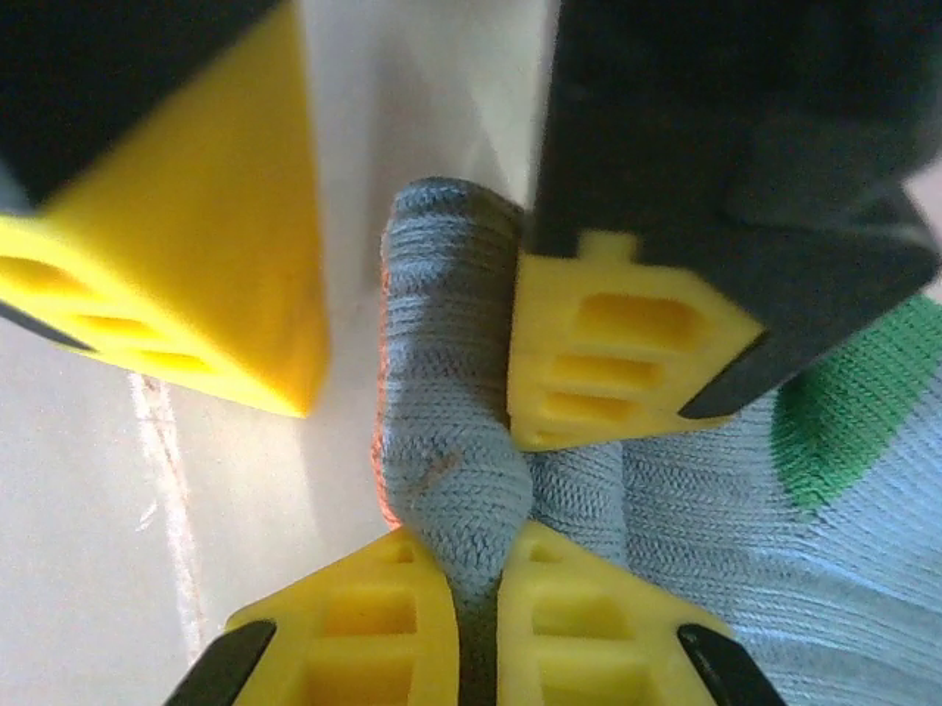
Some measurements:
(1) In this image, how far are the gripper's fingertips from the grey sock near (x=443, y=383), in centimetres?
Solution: 3
